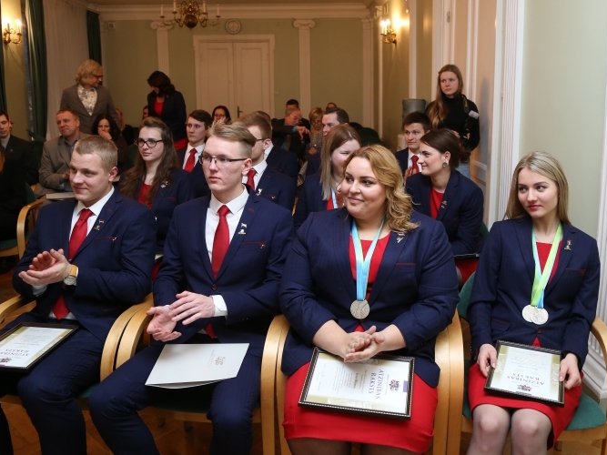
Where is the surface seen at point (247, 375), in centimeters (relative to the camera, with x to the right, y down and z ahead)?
(-20, 54, 220)

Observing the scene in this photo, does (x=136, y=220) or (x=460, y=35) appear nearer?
(x=136, y=220)

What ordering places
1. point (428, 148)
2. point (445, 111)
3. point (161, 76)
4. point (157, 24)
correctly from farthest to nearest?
1. point (157, 24)
2. point (161, 76)
3. point (445, 111)
4. point (428, 148)

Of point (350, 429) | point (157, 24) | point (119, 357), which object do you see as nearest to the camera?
point (350, 429)

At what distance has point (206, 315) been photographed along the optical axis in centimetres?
224

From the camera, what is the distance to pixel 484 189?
4.74 meters

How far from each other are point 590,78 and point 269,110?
10.5m

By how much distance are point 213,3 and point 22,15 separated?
3.80 metres

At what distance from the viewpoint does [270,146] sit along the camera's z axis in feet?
14.4

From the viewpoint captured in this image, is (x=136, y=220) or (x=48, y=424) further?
(x=136, y=220)

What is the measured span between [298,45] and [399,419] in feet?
38.5

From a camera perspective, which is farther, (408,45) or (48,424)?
(408,45)

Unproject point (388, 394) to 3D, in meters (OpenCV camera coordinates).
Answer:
(0.27, 0.53, 1.94)

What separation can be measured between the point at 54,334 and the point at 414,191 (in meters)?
2.13

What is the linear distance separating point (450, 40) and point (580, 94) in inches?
121

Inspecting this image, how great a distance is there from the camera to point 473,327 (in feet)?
7.70

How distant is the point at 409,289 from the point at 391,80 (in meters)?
8.19

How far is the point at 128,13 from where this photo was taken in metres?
12.3

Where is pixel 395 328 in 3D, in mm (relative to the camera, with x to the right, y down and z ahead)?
(317, 347, 2088)

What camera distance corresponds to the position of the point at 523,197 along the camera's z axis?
239 centimetres

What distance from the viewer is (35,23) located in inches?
373

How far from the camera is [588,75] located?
2953mm

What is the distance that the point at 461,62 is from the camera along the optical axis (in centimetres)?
547
